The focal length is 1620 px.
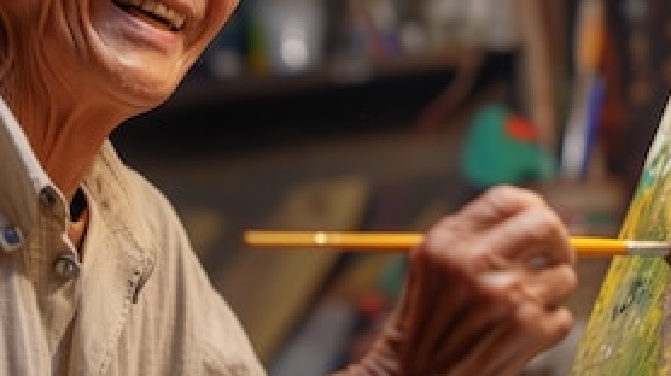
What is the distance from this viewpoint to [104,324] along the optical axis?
1.59 metres

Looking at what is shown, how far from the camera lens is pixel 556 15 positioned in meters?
3.87

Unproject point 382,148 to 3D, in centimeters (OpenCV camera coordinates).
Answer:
(12, -10, 419)

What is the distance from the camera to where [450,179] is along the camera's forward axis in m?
4.06

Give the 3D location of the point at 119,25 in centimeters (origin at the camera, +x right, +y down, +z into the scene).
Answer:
(-19, -15, 146)

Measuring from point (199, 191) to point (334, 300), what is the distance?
568 mm

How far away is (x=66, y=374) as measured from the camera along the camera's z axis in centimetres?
153

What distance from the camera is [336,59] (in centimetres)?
411

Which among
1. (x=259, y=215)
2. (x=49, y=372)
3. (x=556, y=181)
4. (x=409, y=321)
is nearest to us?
(x=409, y=321)

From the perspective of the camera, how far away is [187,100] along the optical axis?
426cm

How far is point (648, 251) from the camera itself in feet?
4.38

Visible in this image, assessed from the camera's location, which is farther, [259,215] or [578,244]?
[259,215]

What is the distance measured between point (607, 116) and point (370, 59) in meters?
0.61

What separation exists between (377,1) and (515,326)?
9.90 feet

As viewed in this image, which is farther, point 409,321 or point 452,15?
point 452,15

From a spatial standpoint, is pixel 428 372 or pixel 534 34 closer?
pixel 428 372

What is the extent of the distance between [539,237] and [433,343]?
102mm

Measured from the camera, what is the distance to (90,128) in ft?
5.01

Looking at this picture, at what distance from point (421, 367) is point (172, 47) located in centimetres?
51

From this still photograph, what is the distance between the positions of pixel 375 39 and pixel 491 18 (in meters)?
0.32

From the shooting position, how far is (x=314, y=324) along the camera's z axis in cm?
417

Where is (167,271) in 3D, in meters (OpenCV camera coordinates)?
(-0.18, 0.09, 1.74)

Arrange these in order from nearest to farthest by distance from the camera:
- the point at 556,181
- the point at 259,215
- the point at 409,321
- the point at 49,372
the point at 409,321 → the point at 49,372 → the point at 556,181 → the point at 259,215
